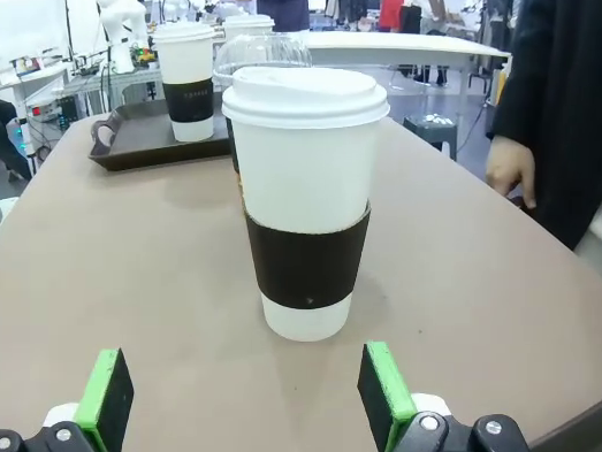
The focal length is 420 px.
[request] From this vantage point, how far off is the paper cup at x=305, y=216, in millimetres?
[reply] Looks like 217 mm.
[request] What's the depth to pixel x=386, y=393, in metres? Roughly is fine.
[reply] That's 0.10 m.
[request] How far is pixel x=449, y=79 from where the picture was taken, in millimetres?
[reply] 5087 mm or so.
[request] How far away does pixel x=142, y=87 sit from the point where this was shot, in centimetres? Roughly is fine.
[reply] 226 cm or so.
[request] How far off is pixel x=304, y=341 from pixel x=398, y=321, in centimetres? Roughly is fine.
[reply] Best guess: 7 cm.
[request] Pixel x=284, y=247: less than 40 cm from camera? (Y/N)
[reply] Y.
